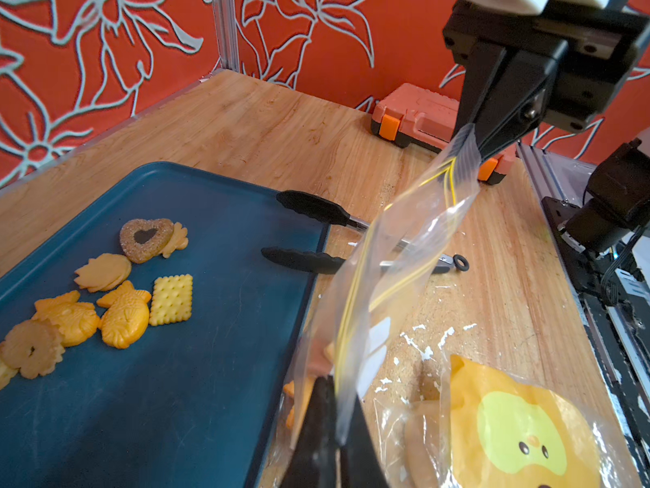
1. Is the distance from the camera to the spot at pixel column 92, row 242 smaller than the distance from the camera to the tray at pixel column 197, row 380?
No
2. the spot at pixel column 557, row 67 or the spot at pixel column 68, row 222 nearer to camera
The spot at pixel column 557, row 67
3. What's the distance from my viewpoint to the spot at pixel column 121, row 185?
35.7 centimetres
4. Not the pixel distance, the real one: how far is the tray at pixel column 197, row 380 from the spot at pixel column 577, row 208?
63.9 centimetres
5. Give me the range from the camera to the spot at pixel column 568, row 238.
40.7 centimetres
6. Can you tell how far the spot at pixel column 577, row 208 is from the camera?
47.4 centimetres
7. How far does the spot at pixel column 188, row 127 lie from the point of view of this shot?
47.8 centimetres
